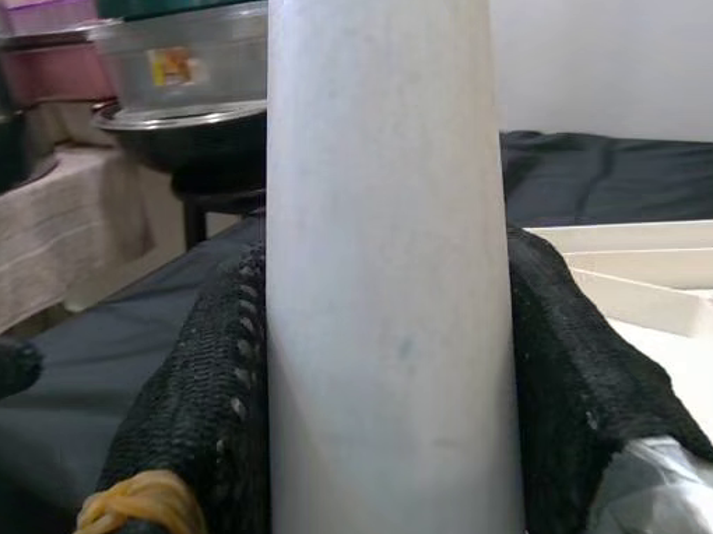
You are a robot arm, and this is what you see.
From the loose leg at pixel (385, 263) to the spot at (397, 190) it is 0.9 cm.
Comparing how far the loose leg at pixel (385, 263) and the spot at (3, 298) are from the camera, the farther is the spot at (3, 298).
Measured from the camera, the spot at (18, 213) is 87.5 cm away.
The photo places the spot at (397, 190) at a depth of 6.6 cm.
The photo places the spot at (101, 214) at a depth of 99.9 cm.
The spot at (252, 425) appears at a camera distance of 6.4 cm.
